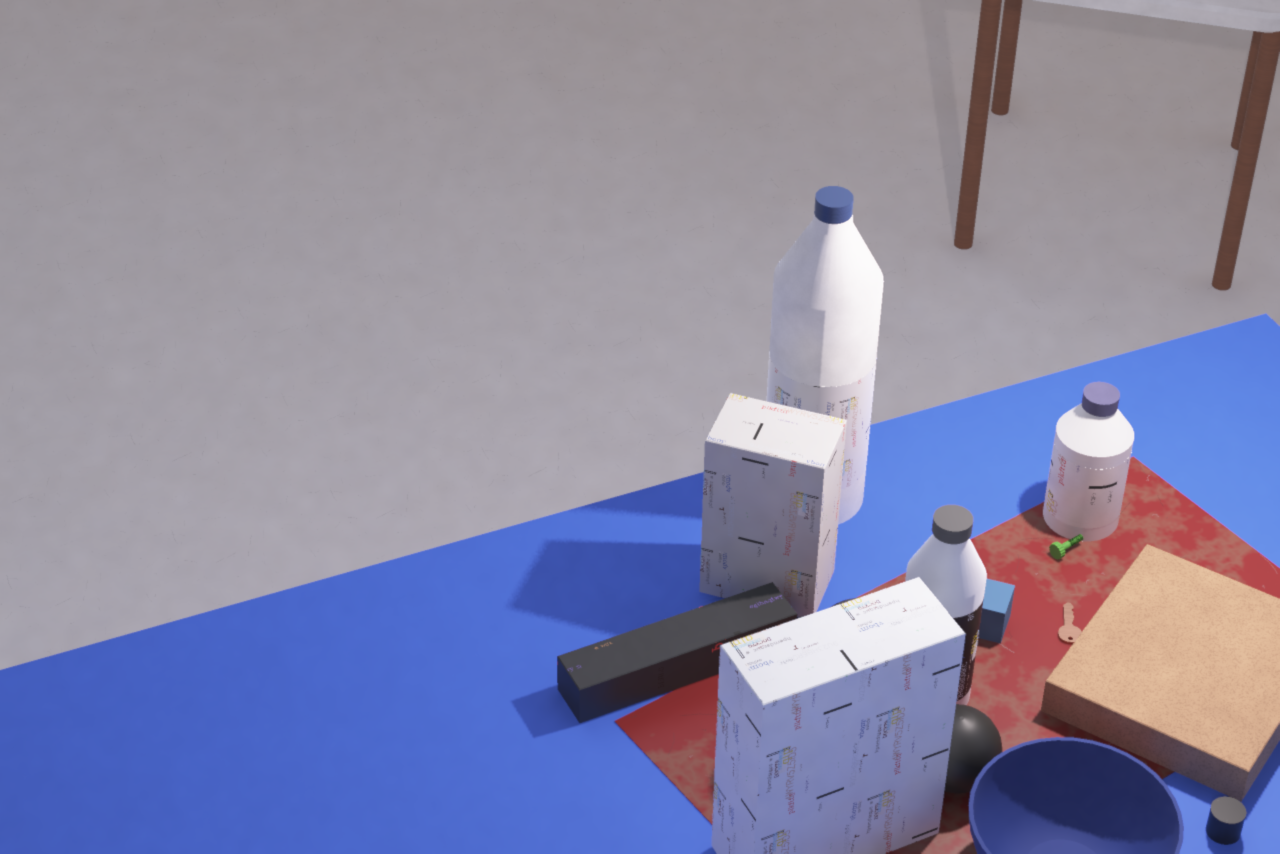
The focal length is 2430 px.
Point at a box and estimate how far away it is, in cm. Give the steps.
Pixel: (837, 728)
Opposite edges: (717, 711), (953, 721)
Span in pixels = √((953 − 717)² + (721 − 711)²) = 236 px
Actual span ≈ 17.3 cm
Distance from the camera = focal length × actual span / span in pixels = 2430 × 17.3 / 236 = 178.1 cm
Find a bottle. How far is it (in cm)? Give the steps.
Pixel: (829, 331)
Opposite edges: (770, 348), (875, 358)
Span in pixels = √((875 − 770)² + (358 − 348)²) = 105 px
Actual span ≈ 8.6 cm
Distance from the camera = focal length × actual span / span in pixels = 2430 × 8.6 / 105 = 199.0 cm
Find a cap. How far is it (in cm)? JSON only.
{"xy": [1225, 820], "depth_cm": 179.1}
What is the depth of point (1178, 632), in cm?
192.5
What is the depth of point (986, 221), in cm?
366.4
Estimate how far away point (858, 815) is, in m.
1.748
